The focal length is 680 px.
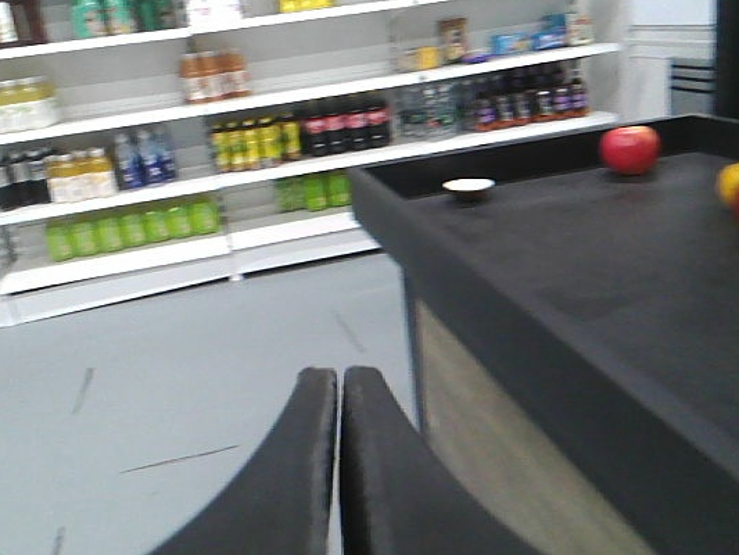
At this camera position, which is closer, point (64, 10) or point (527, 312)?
point (527, 312)

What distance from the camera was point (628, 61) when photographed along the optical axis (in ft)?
9.028

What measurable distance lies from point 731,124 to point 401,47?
2.041 meters

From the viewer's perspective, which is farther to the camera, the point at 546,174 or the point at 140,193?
the point at 140,193

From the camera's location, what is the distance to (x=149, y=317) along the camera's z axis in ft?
8.458

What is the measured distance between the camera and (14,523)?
157.3cm

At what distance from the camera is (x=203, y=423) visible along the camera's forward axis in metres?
1.877

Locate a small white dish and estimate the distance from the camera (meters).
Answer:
(469, 188), 1.182 meters

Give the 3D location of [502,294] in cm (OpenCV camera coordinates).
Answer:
(13.0, 1.7, 68.3)

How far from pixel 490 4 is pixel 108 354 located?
7.342 ft

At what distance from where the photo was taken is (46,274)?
2717 mm

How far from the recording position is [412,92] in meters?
3.064

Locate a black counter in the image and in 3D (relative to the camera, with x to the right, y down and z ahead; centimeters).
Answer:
[563,283], at (23.5, 0.7, 85.0)

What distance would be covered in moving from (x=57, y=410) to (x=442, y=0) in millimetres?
2090

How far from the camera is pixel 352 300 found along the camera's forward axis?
254.2 centimetres

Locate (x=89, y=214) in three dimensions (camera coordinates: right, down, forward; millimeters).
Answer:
(-1173, -264, 2820)

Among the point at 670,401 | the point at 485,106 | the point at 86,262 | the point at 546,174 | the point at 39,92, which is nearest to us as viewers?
the point at 670,401

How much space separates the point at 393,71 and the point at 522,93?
1.921ft

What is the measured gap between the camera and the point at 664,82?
98.40 inches
